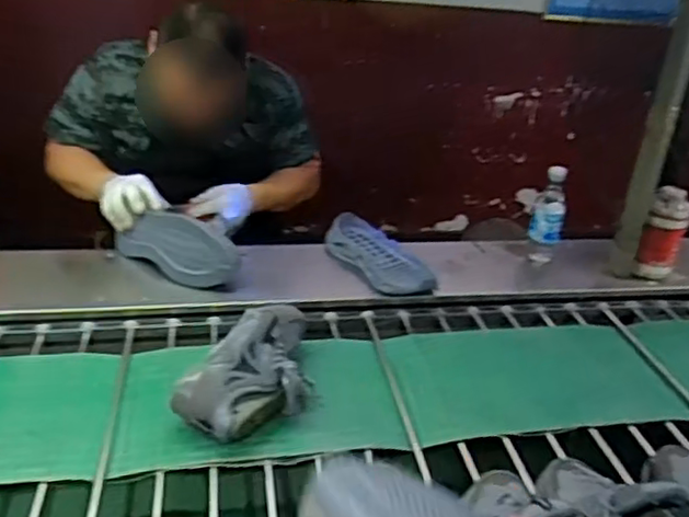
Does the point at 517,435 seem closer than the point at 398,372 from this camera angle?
Yes

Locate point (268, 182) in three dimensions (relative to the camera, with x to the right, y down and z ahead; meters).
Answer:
(-0.173, -0.175, 1.620)

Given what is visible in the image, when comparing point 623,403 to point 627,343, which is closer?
point 623,403

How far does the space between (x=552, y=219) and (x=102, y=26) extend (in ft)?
5.942

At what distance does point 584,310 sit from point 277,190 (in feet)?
2.405

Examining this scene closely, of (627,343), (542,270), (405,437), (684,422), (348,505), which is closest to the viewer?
(348,505)

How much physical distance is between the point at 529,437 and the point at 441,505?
650mm

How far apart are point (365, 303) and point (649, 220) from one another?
1.972 feet

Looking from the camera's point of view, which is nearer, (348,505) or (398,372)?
(348,505)

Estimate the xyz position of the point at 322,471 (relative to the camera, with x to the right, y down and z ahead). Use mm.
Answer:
(-13, 131, 432)

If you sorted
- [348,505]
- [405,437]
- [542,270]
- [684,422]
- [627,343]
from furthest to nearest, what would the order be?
[542,270]
[627,343]
[684,422]
[405,437]
[348,505]

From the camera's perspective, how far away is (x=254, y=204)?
5.219ft

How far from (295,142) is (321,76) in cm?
114.6

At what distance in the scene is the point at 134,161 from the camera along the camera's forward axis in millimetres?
1565

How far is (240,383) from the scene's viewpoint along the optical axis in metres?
0.995

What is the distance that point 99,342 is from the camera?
1.199 m

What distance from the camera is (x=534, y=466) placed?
0.991 m

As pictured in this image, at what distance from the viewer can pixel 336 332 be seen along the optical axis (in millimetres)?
1260

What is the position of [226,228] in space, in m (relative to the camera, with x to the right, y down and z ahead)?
(-0.235, -0.060, 1.410)

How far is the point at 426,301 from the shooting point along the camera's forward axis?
4.489 ft

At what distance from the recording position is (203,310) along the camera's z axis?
4.192 feet

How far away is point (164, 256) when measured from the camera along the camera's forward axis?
4.299ft

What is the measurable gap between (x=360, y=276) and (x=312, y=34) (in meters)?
1.529
